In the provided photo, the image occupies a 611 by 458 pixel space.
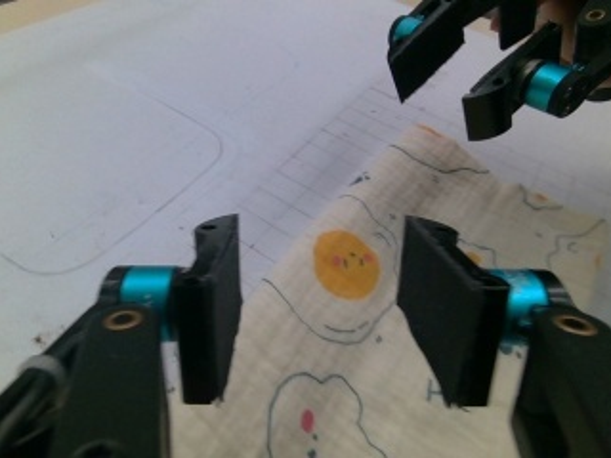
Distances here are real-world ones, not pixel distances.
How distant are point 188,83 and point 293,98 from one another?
0.266 feet

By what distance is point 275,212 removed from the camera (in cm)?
24.1

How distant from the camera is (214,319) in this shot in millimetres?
76

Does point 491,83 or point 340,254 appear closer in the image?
point 491,83

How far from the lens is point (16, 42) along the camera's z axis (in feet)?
1.023

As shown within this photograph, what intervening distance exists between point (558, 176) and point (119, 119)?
0.311 meters

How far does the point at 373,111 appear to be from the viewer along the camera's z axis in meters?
0.325

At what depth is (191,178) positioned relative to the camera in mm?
248

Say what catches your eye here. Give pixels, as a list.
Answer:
- cloth [409, 344]

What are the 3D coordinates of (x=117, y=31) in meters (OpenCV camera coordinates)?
(-0.162, -0.170, 0.346)

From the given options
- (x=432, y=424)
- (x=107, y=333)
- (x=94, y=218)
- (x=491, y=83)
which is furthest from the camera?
(x=94, y=218)

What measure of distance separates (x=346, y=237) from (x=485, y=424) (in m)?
0.110

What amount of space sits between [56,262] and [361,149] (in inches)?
7.91

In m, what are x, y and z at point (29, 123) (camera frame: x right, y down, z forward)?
(-0.178, -0.069, 0.256)

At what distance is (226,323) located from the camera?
0.275 feet

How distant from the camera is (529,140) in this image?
33.1 centimetres

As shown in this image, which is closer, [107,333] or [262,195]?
[107,333]

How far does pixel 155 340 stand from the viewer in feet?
0.205
